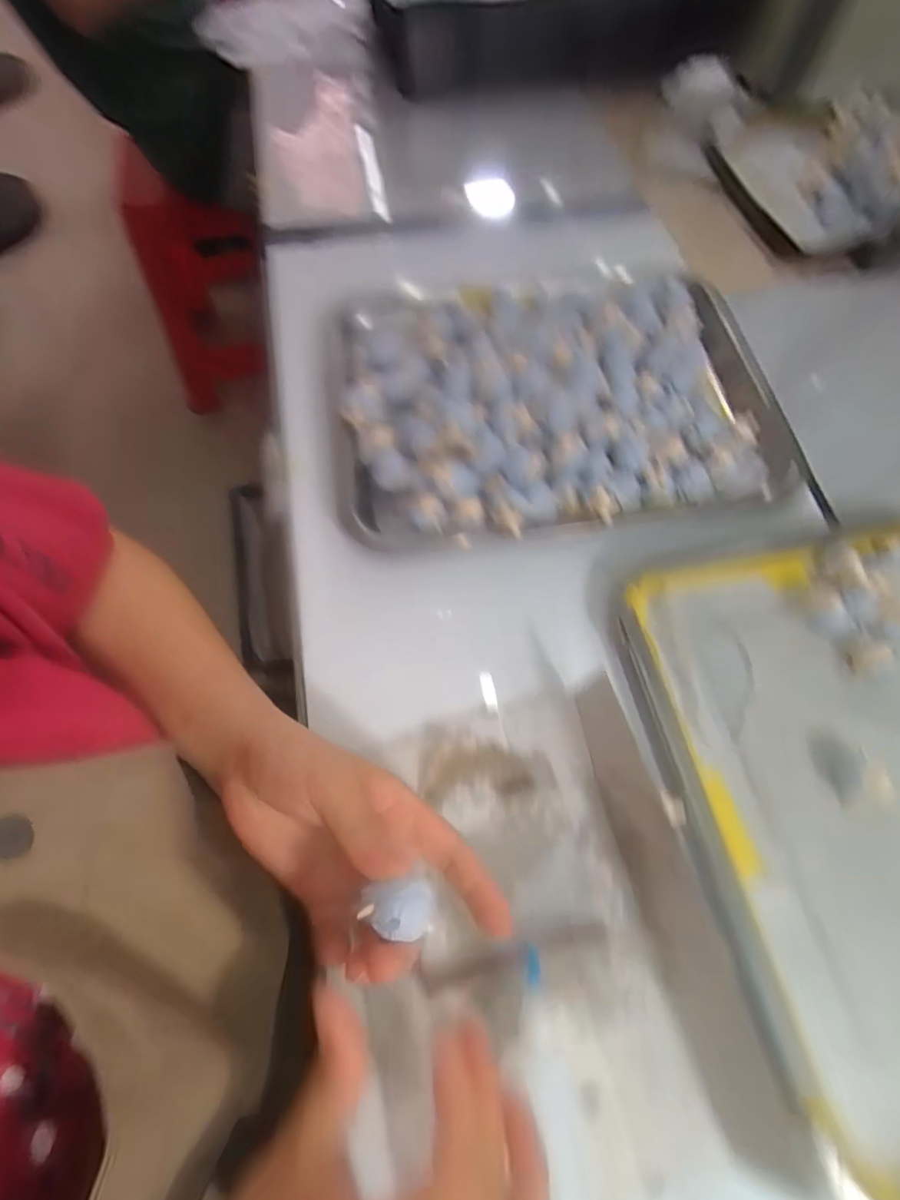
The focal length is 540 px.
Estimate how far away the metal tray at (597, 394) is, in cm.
41.3
